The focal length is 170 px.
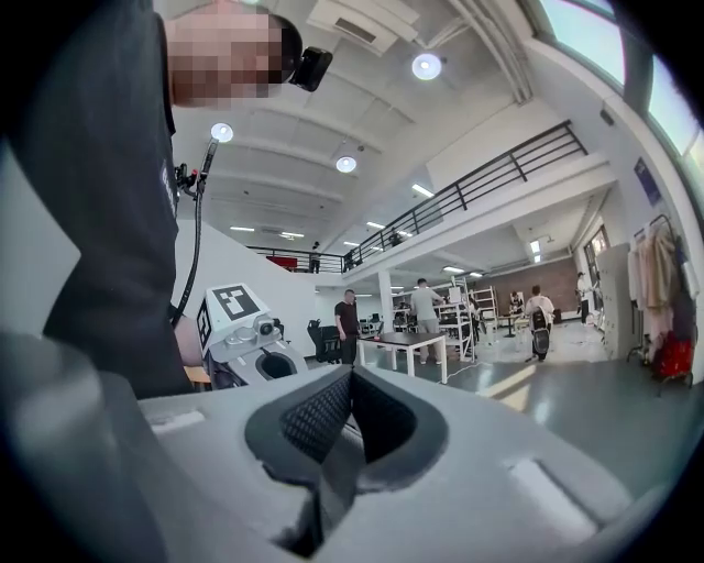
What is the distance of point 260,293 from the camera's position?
139.15 inches

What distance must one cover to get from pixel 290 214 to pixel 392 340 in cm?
672.6

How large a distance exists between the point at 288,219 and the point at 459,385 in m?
7.92

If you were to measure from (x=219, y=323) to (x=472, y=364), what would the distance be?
3.35 m

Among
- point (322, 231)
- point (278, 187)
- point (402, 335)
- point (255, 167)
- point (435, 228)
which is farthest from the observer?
point (322, 231)

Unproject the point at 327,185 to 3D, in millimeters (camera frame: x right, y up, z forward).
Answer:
(-983, 3565, 5595)

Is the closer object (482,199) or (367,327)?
(482,199)

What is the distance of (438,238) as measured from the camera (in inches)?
120.00

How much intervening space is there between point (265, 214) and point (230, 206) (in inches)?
59.46

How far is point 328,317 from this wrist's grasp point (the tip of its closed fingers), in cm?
629.5

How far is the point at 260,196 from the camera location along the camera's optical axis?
540.0cm

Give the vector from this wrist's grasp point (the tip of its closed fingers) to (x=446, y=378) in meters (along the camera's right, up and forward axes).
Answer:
(1.266, -1.277, 1.804)

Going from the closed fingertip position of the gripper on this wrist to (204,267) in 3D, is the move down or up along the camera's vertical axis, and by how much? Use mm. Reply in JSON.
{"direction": "up", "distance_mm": 350}

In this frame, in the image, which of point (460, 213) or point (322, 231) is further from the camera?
point (322, 231)

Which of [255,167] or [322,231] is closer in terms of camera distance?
[255,167]

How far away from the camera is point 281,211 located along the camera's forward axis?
6.41 meters

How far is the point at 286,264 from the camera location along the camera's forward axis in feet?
17.80

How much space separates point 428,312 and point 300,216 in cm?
646.2

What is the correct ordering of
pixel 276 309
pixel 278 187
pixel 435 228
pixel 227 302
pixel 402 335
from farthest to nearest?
pixel 278 187 → pixel 276 309 → pixel 435 228 → pixel 402 335 → pixel 227 302

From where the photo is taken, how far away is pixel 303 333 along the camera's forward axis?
12.886 feet

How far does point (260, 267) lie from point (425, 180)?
554.8 centimetres

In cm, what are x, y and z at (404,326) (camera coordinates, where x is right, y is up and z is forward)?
(123.6, -109.2, 391.1)

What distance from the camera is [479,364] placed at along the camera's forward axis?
88.50 inches

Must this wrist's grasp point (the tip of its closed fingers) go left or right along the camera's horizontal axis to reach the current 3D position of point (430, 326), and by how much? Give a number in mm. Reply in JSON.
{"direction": "right", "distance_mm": 1445}

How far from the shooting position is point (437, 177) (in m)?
3.25

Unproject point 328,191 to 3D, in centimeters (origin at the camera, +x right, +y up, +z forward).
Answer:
(-98.6, 347.2, 592.1)

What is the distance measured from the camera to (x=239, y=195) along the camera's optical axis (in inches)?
199.80
